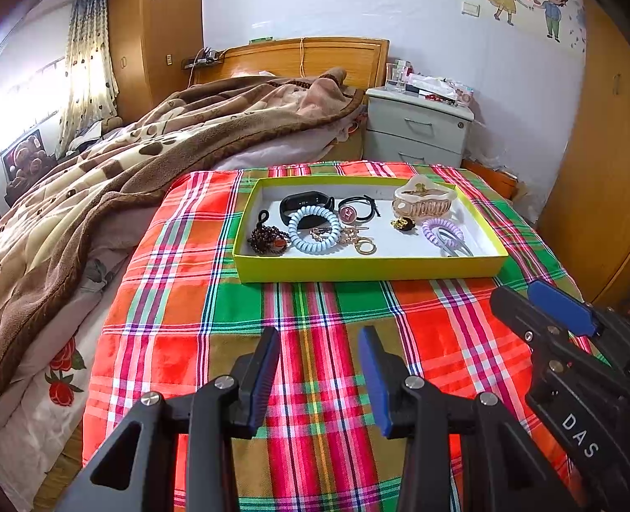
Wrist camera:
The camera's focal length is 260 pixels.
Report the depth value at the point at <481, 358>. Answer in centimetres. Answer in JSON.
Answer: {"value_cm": 17.2}
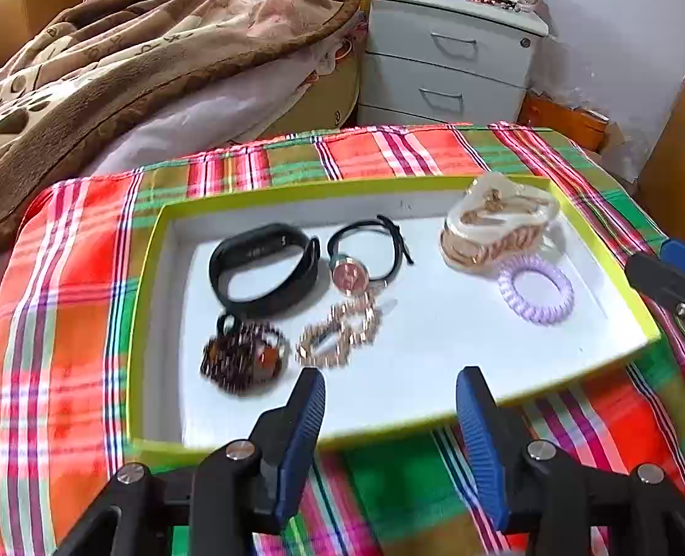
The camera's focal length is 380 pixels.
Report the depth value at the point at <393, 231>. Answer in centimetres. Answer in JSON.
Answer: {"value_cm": 23.9}
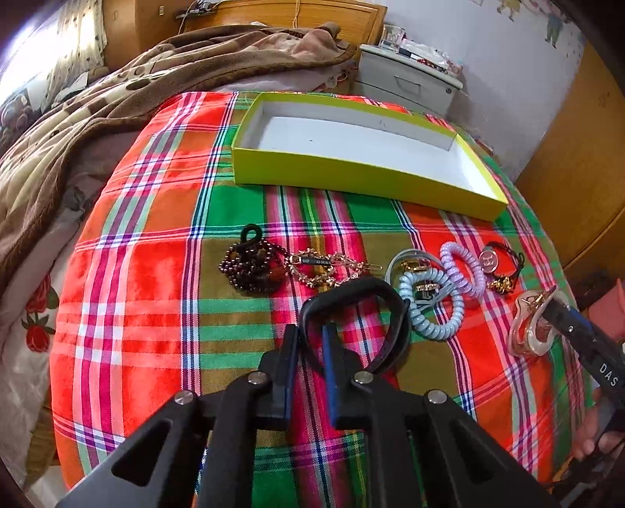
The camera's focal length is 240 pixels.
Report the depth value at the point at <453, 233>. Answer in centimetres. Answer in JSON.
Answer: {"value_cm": 19.0}
